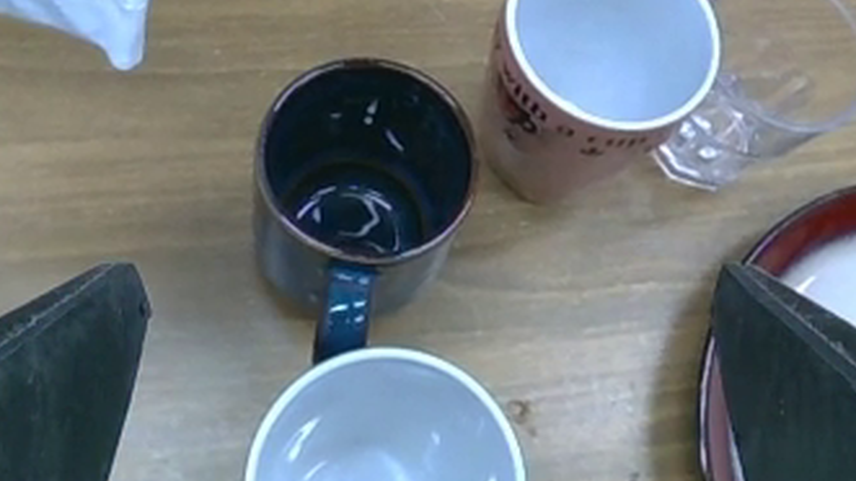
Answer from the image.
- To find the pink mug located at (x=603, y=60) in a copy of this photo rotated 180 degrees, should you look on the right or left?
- Left.
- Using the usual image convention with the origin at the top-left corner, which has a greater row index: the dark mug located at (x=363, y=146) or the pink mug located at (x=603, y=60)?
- The dark mug.
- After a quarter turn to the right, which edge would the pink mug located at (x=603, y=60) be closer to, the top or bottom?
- Bottom.
